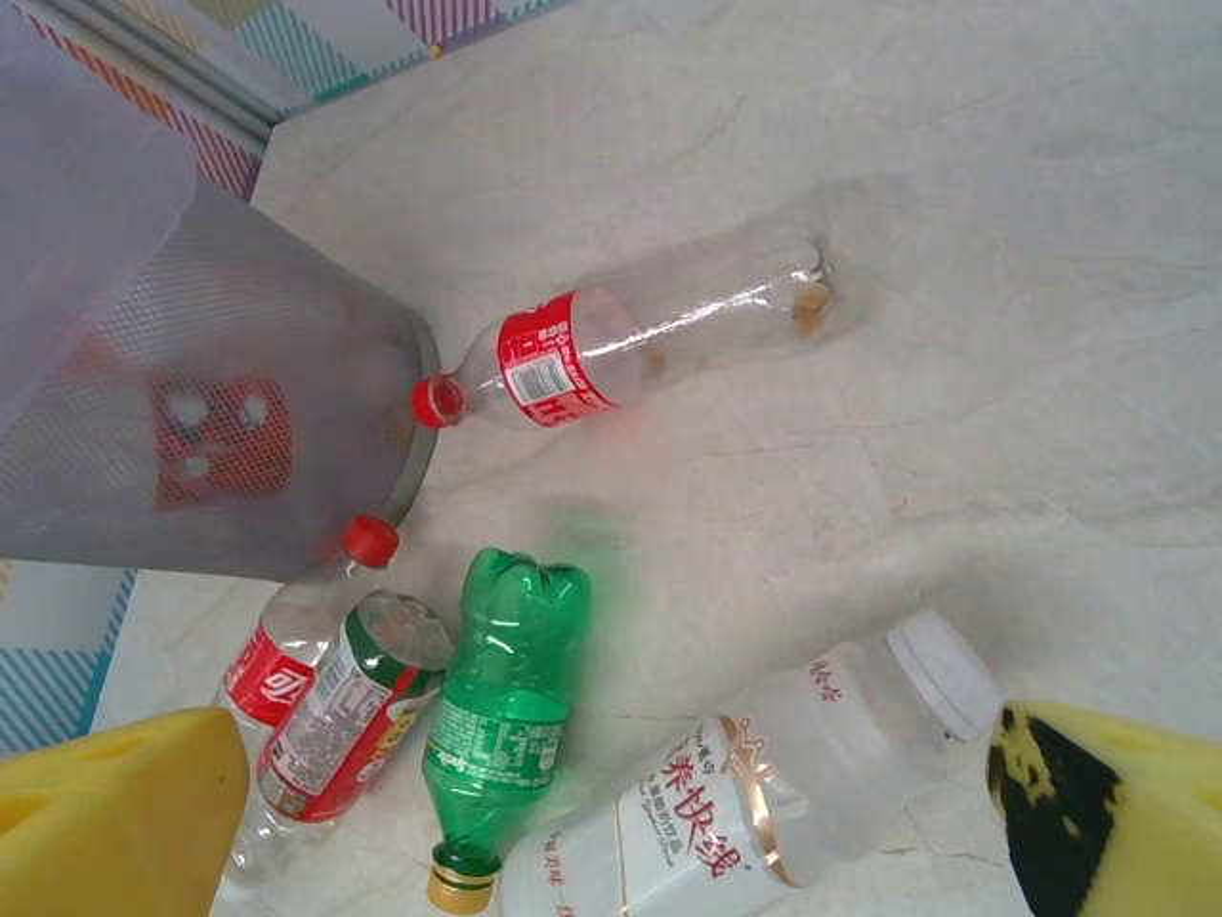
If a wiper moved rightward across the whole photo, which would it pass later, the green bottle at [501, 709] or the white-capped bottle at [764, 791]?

The white-capped bottle.

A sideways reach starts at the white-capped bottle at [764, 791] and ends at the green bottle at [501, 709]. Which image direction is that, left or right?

Left.

